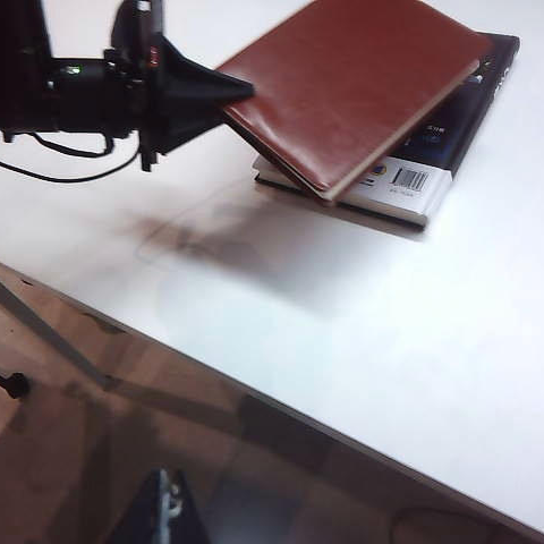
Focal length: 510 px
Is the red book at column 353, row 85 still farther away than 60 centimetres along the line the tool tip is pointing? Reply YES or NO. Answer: NO
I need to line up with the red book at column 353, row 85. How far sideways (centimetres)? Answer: right: 11.6 centimetres
